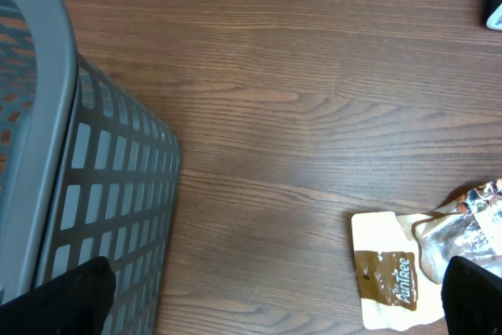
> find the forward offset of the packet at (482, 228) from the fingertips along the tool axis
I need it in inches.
Approx. 7.9 in.
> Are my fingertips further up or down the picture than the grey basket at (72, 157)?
The fingertips are further down in the picture.
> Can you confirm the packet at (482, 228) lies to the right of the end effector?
Yes
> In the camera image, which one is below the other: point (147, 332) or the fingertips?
Point (147, 332) appears below the fingertips in the camera image.
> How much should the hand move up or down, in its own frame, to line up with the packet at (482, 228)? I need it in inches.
It's 5.3 in down in the gripper's frame.
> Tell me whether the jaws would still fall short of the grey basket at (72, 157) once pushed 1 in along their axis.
Yes
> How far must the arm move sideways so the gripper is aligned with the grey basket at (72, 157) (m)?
About 0.106 m left, I think.
